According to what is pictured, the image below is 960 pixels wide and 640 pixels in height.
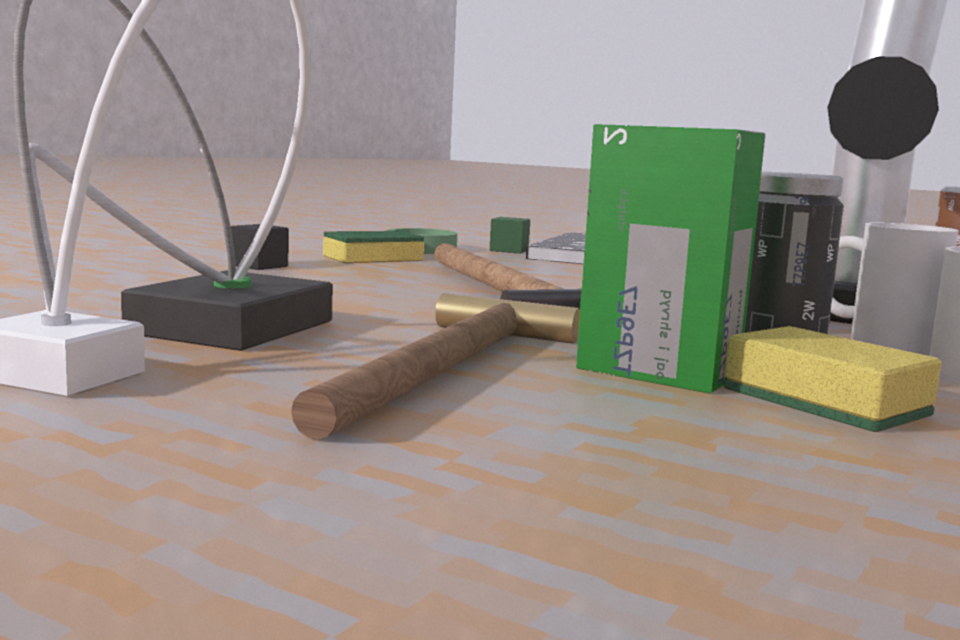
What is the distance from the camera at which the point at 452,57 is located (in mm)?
6107

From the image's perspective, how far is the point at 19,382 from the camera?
502 mm

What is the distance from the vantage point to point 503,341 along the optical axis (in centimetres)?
68.5

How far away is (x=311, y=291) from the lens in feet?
2.263

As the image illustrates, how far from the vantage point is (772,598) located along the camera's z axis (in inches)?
12.19

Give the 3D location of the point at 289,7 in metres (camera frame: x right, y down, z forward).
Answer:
(-0.992, -1.627, 4.753)

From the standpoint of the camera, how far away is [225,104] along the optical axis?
4.475 metres

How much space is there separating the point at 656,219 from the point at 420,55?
549.3 cm

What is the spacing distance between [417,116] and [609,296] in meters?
5.446

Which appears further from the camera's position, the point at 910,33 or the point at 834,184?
the point at 910,33

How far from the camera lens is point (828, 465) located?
0.446 meters

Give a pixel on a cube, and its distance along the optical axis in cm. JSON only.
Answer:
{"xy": [270, 249], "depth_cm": 97.7}

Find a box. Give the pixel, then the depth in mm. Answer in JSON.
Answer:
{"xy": [668, 251], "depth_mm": 567}

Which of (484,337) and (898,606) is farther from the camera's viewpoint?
(484,337)

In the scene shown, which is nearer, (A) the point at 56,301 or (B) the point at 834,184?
(A) the point at 56,301

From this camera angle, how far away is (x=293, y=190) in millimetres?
2282

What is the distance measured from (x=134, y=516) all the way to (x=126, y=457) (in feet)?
0.223

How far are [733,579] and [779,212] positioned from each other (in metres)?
0.368

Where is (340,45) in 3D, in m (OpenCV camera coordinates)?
(-0.784, -1.543, 5.134)
